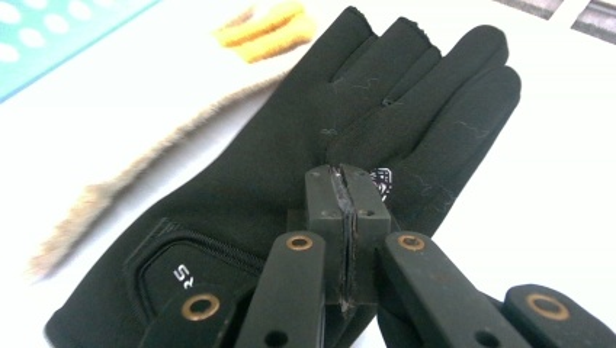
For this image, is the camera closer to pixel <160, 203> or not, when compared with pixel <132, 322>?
No

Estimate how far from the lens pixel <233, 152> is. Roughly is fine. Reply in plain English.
Approximately 15 cm.

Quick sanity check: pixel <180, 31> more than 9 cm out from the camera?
Yes

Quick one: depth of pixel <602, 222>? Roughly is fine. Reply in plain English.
Its depth is about 13 cm.

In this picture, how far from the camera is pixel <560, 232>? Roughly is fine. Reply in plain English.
Close to 13 cm.

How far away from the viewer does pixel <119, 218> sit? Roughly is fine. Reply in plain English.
About 15 cm.

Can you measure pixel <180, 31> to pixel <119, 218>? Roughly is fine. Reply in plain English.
About 13 cm apart.

